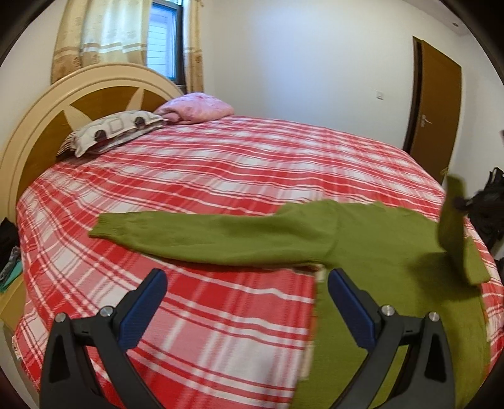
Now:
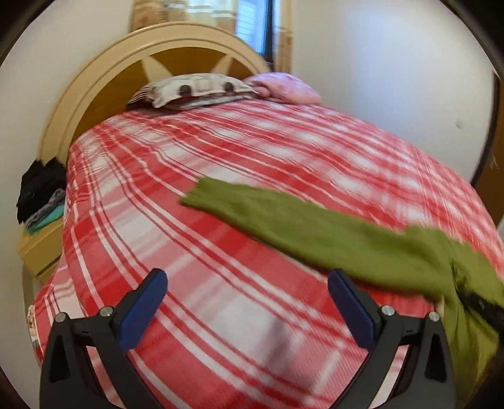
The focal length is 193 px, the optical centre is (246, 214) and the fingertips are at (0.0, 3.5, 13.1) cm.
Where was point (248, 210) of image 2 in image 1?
[128, 231]
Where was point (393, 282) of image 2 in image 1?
[248, 260]
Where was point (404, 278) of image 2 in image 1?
[258, 255]
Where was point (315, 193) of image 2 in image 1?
[189, 203]
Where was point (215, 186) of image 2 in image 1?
[109, 218]
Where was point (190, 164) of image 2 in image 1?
[99, 205]
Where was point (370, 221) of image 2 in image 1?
[237, 214]
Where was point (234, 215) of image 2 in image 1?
[118, 237]
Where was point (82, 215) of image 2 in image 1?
[33, 260]
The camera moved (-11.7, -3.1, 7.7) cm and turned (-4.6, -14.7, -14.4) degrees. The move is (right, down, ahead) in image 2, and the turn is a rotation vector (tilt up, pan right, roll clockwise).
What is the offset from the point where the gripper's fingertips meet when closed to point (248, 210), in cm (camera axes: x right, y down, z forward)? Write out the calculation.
Match in image 1: (128, 231)
Lens distortion: too large to triangulate
Depth by eye ≈ 23.1 cm
Right of the camera = (x - centre x) * depth / focal length = (248 - 246) * 23.1 / 193 = 0.2 cm
Down from the camera = (y - centre y) * depth / focal length = (210 - 214) * 23.1 / 193 = -0.5 cm
Offset = (right, down, depth) - fingertips = (0.2, -0.5, 23.1) - (0.0, 3.5, 13.1) = (0.2, -4.0, 10.0) cm
Between the fingers? no
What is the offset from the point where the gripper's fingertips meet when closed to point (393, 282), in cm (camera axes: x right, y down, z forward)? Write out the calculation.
Match in image 1: (248, 260)
Lens distortion: too large to triangulate
Depth by eye ≈ 15.6 cm
Right of the camera ≈ 16.2 cm
Down from the camera ≈ 7.5 cm
Offset = (right, down, depth) - fingertips = (16.2, 7.5, 15.6) - (0.0, 3.5, 13.1) = (16.2, 4.0, 2.5) cm
Between the fingers? no
